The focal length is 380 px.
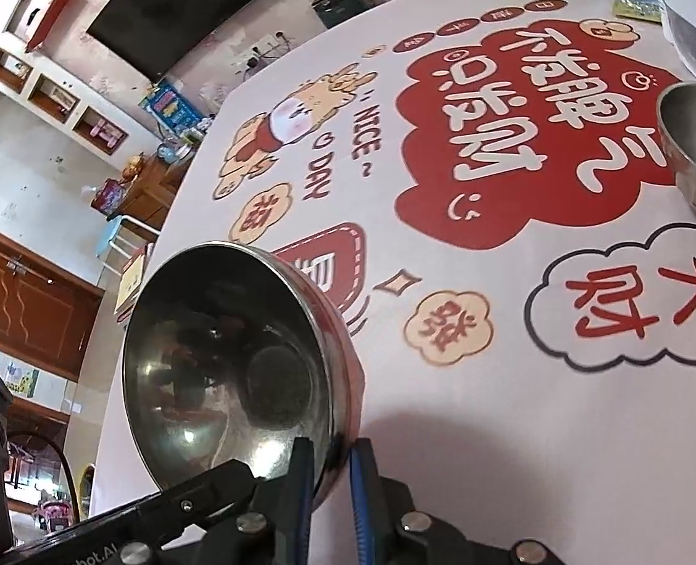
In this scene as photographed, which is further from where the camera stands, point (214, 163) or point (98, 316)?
point (98, 316)

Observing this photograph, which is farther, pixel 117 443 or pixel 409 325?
pixel 117 443

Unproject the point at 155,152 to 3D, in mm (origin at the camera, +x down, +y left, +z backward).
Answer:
(-961, 1301, -2274)

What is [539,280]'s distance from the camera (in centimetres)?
20.3

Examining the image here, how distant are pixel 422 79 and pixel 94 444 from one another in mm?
2700

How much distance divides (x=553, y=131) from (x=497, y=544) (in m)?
0.286

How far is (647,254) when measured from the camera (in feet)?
0.560

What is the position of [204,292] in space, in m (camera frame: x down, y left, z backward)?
(0.003, 0.066, -0.167)

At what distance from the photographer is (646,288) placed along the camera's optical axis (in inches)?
6.42

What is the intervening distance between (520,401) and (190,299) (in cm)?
17.3

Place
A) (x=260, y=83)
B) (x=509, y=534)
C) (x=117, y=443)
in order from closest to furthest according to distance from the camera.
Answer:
(x=509, y=534)
(x=117, y=443)
(x=260, y=83)

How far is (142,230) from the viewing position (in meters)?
2.312

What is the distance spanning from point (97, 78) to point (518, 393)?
274.2 cm

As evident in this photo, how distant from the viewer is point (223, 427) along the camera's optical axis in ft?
0.567

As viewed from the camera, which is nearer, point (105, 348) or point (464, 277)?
point (464, 277)

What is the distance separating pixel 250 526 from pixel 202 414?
0.390ft

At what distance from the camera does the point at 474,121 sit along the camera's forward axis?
0.991 feet

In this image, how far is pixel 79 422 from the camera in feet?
7.372

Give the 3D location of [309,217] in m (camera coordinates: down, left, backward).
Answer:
(-0.062, 0.036, -0.354)

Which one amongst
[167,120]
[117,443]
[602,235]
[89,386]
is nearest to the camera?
[602,235]

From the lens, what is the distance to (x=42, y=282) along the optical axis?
260.1cm

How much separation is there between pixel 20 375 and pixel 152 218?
1.712 metres

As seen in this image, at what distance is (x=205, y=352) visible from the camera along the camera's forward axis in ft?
0.586
